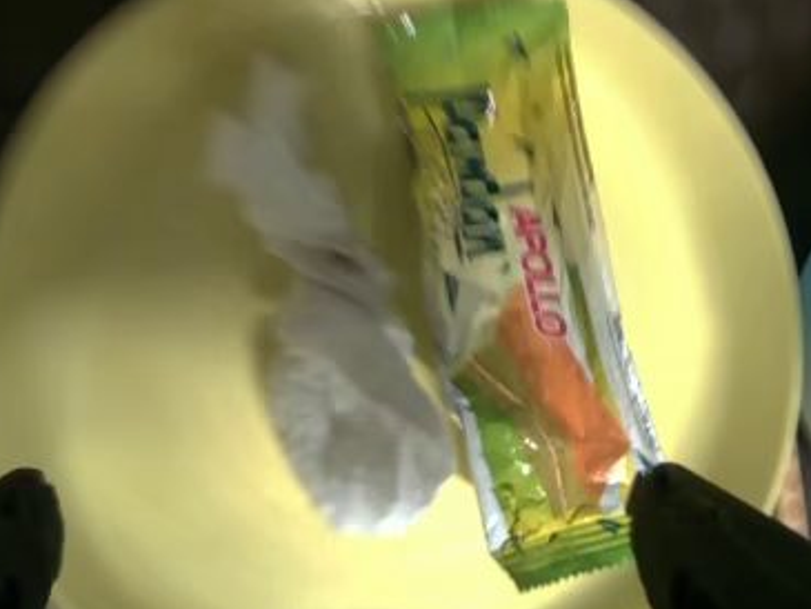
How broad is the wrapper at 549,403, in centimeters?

roughly 4.3 centimeters

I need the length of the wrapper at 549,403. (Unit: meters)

About 0.136 meters.

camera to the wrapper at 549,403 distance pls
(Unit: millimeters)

Depth: 169 millimeters.

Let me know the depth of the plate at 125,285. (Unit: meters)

0.170 meters.

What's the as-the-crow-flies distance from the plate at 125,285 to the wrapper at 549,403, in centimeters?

Roughly 10.3 centimeters in a straight line.

